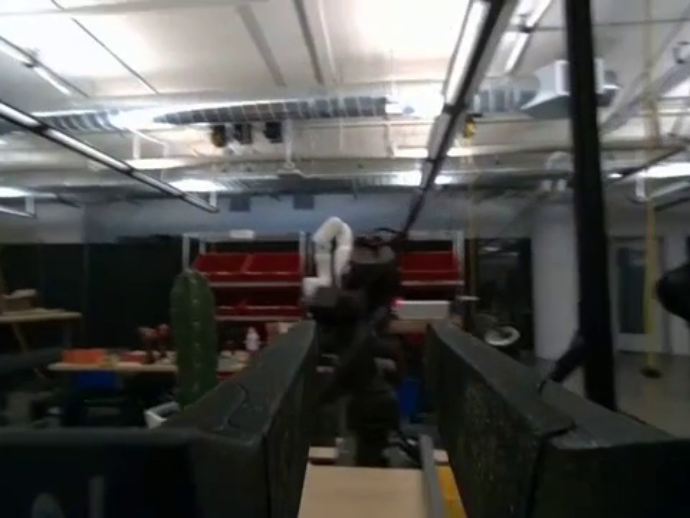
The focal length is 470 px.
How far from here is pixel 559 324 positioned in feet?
15.003

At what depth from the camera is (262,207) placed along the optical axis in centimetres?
505.5

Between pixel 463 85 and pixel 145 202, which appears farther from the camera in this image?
pixel 145 202

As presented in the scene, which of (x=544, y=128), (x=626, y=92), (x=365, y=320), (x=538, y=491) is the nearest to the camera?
(x=538, y=491)

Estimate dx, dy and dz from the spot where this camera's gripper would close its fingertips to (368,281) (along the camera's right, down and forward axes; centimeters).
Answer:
(2.2, 0.9, 49.5)

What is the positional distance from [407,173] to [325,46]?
198.0 centimetres

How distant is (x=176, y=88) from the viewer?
3679 millimetres

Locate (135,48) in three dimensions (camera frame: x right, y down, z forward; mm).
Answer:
(-1449, -1456, 3179)

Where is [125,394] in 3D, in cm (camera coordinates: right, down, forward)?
(-146.4, 90.5, 305.0)

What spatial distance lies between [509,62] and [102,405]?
3.637 m

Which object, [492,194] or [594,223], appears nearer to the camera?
[594,223]

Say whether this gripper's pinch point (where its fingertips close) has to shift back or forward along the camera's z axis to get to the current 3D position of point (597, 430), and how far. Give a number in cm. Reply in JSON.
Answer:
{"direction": "back", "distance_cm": 5.1}

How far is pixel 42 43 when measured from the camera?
10.165 ft

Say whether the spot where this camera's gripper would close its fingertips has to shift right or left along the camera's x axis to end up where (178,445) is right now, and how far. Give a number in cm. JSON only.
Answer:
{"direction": "left", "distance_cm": 2.1}

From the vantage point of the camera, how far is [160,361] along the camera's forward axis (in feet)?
10.199

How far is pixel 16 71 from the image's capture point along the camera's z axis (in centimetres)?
336.6

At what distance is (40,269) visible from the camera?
4.036 m

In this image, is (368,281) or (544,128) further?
(544,128)

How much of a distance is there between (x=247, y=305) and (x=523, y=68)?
2870mm

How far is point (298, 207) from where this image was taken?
506.0 cm

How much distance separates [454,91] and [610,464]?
3.087 m

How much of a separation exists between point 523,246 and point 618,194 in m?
1.049

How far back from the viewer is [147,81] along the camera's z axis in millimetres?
3576

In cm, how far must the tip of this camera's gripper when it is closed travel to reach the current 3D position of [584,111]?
80.0

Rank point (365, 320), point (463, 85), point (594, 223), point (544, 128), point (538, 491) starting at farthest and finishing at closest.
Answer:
point (544, 128)
point (463, 85)
point (594, 223)
point (365, 320)
point (538, 491)

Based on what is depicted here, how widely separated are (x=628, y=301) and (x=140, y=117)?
469.5 centimetres

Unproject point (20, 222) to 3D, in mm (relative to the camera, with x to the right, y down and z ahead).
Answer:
(-3289, -372, 4615)
